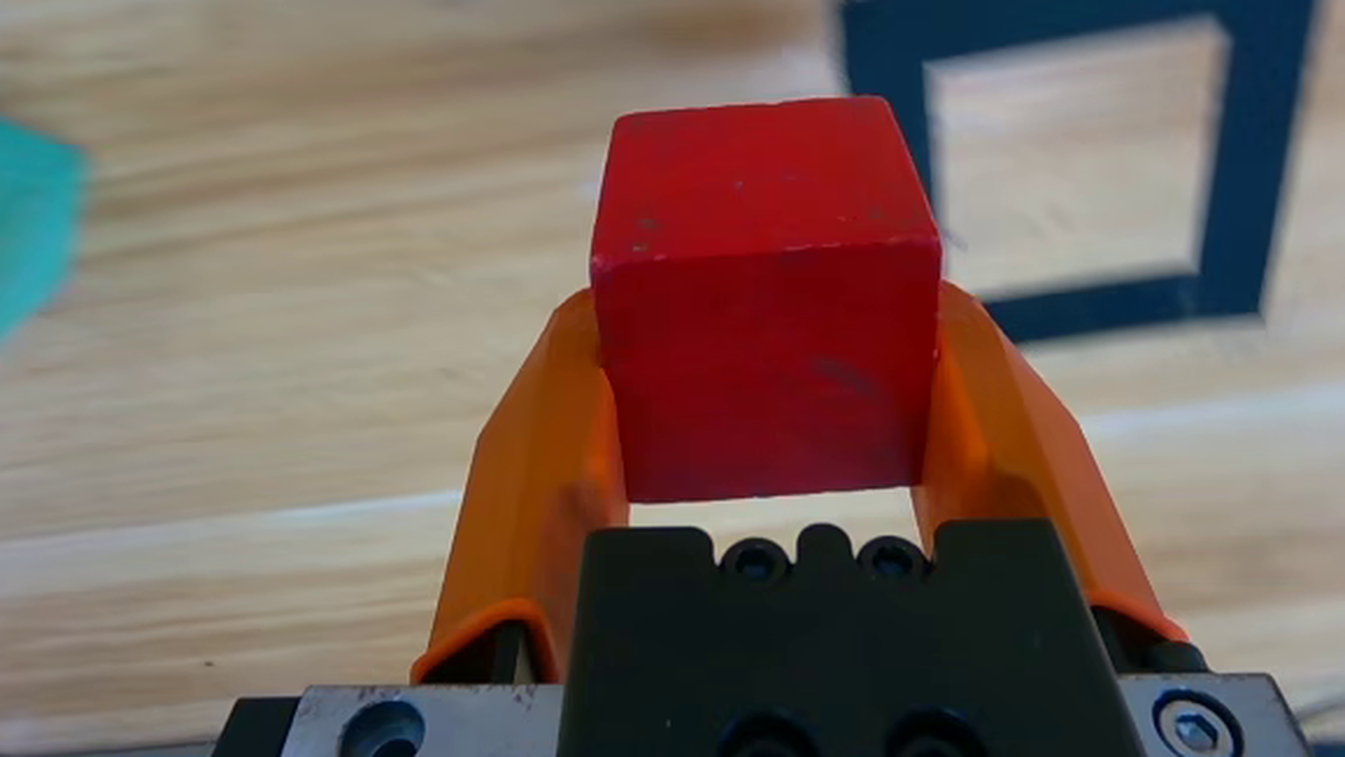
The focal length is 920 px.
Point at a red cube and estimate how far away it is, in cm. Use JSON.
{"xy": [764, 292], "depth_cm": 11.1}
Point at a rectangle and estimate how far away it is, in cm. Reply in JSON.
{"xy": [1083, 133], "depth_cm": 20.9}
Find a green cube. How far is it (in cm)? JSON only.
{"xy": [8, 234], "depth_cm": 19.4}
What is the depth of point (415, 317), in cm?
24.1
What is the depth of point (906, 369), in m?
0.117
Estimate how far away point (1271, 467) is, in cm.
26.4
